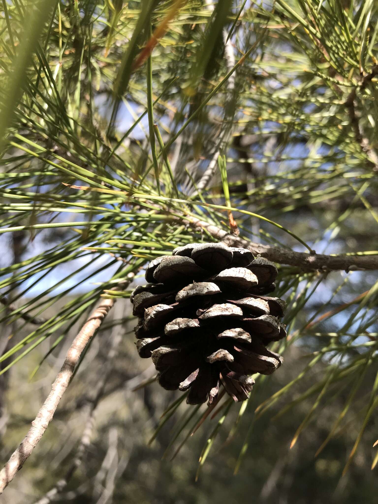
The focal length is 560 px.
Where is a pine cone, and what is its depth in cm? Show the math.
Position in the image: (209, 320)
Edge pixels: (197, 243), (212, 401)
Apparent size = √((212 - 197)² + (401 - 243)²) = 159 px
Physical size ≈ 7.0 cm
Depth = focal length × physical size / apparent size = 560 × 7.0 / 159 = 24.7 cm
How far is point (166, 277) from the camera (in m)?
0.25
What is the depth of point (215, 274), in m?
0.25
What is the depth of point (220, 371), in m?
0.25
